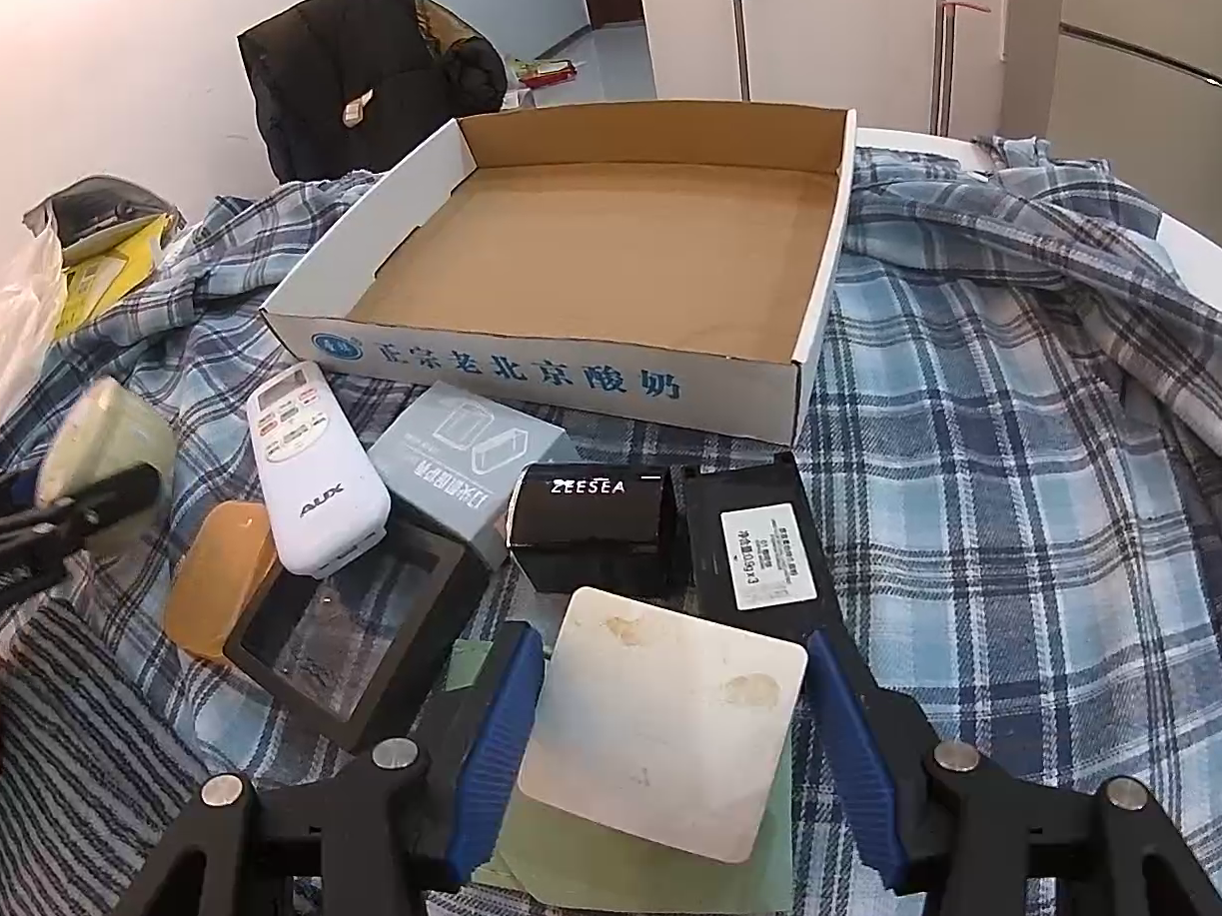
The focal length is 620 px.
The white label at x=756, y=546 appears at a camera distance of 15 cm.
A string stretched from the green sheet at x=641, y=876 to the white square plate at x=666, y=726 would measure 5 cm.
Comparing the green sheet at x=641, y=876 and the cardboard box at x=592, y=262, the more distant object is the cardboard box.
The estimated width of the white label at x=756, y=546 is 2 cm.
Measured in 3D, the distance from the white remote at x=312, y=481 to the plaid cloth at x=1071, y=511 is 25 cm.
